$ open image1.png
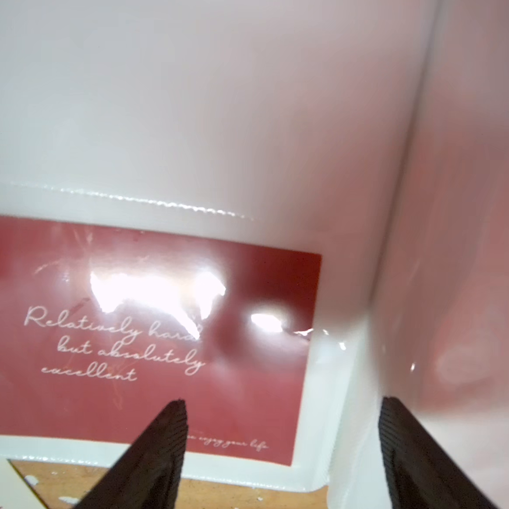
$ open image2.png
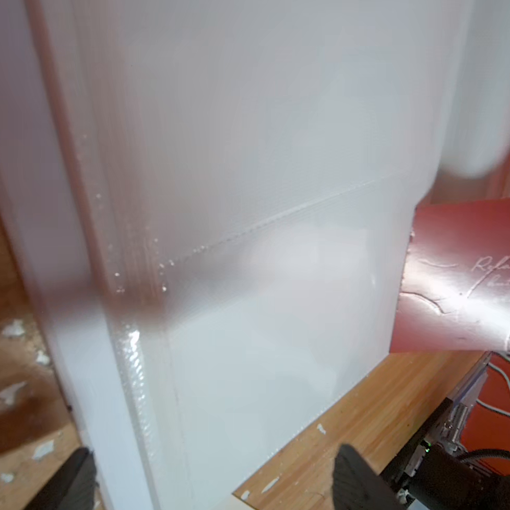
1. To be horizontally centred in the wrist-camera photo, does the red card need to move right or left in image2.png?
Left
